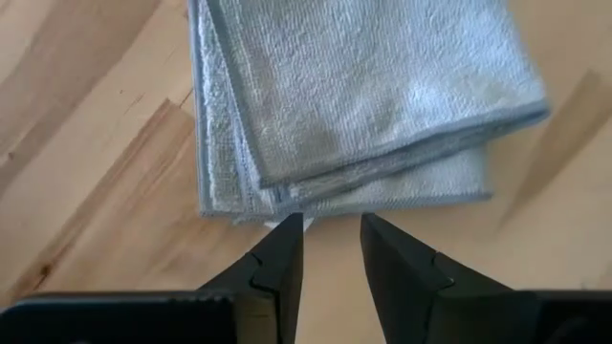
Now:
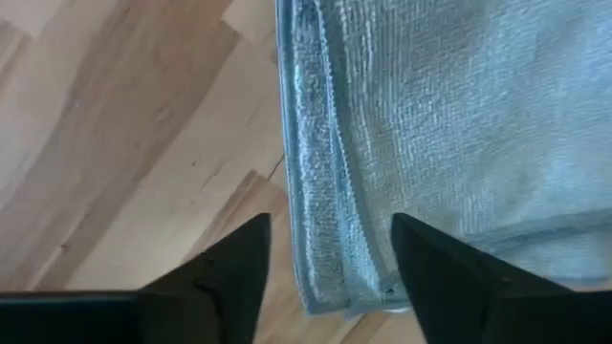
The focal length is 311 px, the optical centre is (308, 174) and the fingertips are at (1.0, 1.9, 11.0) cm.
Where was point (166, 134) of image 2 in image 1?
[102, 69]
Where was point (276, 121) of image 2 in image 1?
[187, 59]
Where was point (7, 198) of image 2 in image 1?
out of view
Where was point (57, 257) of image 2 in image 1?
[4, 163]
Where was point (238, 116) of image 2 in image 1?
[158, 55]
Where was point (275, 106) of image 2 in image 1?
[186, 48]
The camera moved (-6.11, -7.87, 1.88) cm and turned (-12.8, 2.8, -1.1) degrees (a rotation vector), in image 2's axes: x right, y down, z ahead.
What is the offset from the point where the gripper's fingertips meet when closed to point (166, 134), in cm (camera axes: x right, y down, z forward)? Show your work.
Same point in image 1: (102, 69)
Lens distortion: small
With the camera's turn undone = (102, 69) rotated by (12.8, -2.8, 1.1) degrees = (57, -27)
Shift in y = -27 - 134 = -161 px
Pixels from centre = -27 - 174 = -201 px
Depth = (focal length · move down - pixels from centre · move ahead) / shift = (311 · (-7.87) - (-201) · 1.88) / (-161) = (-2447.57 - (-377.88)) / (-161) = -2069.69 / (-161) = 12.9 cm
Right of the camera = (x - centre x) · depth / focal length = (166 - 308) · 12.9 / 311 = -5.9 cm
Down from the camera = (y - centre y) · depth / focal length = (134 - 174) · 12.9 / 311 = -1.7 cm
From the fingertips = (right, down, depth) - fingertips = (-5.9, -1.7, 12.9) - (1.0, 1.9, 11.0) = (-6.9, -3.6, 1.9) cm
If I closed now, would that point be between the fingertips? no
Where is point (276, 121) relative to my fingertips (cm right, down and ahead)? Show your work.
Same point in image 1: (187, 59)
Lens distortion: small
With the camera's turn undone = (187, 59) rotated by (12.8, -2.8, 1.1) degrees = (156, -35)
Shift in y = -35 - 121 = -156 px
Pixels from centre = -35 - 174 = -209 px
Depth = (focal length · move down - pixels from centre · move ahead) / shift = (311 · (-7.87) - (-209) · 1.88) / (-156) = (-2447.57 - (-392.92)) / (-156) = -2054.65 / (-156) = 13.2 cm
Right of the camera = (x - centre x) · depth / focal length = (276 - 308) · 13.2 / 311 = -1.4 cm
Down from the camera = (y - centre y) · depth / focal length = (121 - 174) · 13.2 / 311 = -2.2 cm
From the fingertips = (right, down, depth) - fingertips = (-1.4, -2.2, 13.2) - (1.0, 1.9, 11.0) = (-2.4, -4.1, 2.2) cm
If I closed now, would that point be between the fingertips? no
